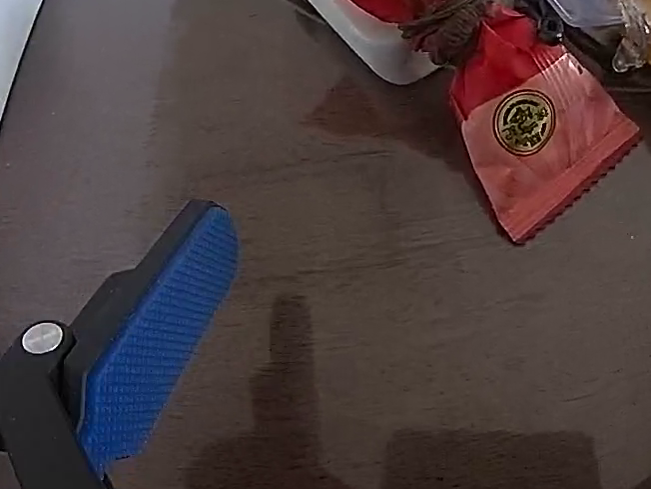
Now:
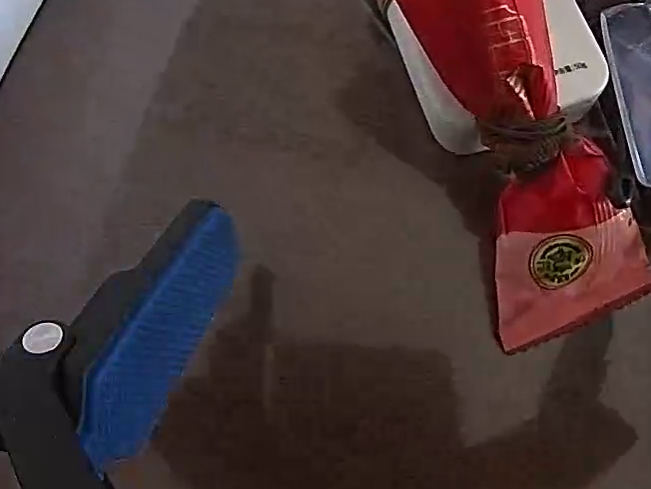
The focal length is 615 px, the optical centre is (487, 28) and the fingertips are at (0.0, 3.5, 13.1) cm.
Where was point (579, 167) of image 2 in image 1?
[505, 28]
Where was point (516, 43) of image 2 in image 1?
out of view
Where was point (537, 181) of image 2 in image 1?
[473, 57]
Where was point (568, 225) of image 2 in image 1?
[514, 82]
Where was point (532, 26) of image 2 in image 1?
out of view
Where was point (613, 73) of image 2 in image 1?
out of view
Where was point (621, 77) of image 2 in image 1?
out of view
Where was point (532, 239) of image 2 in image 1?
[488, 109]
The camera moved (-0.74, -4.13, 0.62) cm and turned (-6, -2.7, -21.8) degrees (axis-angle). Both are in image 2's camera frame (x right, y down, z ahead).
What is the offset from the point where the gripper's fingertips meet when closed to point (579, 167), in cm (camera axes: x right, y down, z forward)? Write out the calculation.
Match in image 1: (505, 28)
Lens distortion: small
Without the rotation = (505, 28) rotated by (6, 2.7, 21.8) degrees = (544, -23)
Disparity in y = -23 − 167 = -190 px
Pixels from centre = -23 − 28 = -51 px
Depth = (focal length × move down − pixels from centre × move ahead) ÷ disparity = (615 × (-4.13) − (-51) × 0.62) ÷ (-190) = (-2539.95 − (-31.62)) ÷ (-190) = -2508.33 ÷ (-190) = 13.2 cm
Right of the camera = (x − centre x) × depth ÷ focal length = (579 − 487) × 13.2 ÷ 615 = 2.0 cm
Down from the camera = (y − centre y) × depth ÷ focal length = (167 − 28) × 13.2 ÷ 615 = 3.0 cm
From the fingertips = (right, down, depth) − fingertips = (2.0, 3.0, 13.2) − (0.0, 3.5, 13.1) = (2.0, -0.5, 0.1) cm
Between the fingers? maybe
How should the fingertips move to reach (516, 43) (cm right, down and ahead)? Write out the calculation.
Match in image 1: out of view, so can't triangulate
Estimated depth ≈ 12.3 cm
Right of the camera = (x − centre x) × depth ÷ focal length = (516 − 487) × 12.3 ÷ 615 = 0.6 cm
Down from the camera = (y − centre y) × depth ÷ focal length = (43 − 28) × 12.3 ÷ 615 = 0.3 cm
From the fingertips = (right, down, depth) − fingertips = (0.6, 0.3, 12.3) − (0.0, 3.5, 13.1) = (0.6, -3.2, -0.8) cm
Between the fingers? no
